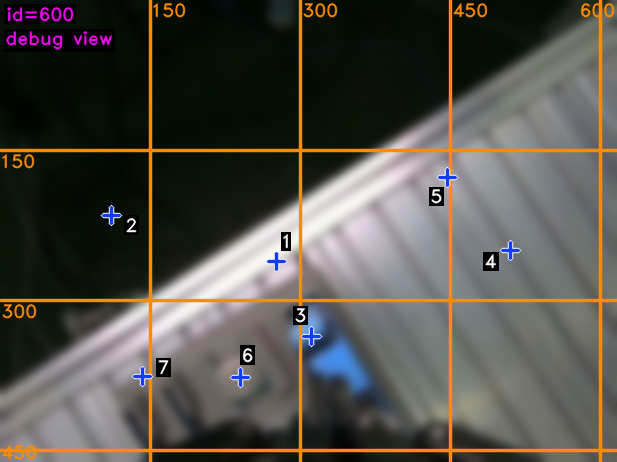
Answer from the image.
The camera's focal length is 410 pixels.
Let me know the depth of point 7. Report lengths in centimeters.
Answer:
34.8
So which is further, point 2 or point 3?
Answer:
point 2
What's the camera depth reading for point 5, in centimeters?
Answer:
36.9
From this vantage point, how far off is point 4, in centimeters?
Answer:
36.8
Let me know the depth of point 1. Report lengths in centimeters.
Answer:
36.3
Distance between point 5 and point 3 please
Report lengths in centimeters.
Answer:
23.2
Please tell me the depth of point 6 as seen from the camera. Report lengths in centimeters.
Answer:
33.7
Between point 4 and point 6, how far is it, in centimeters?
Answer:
25.8
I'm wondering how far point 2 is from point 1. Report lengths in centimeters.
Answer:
99.5
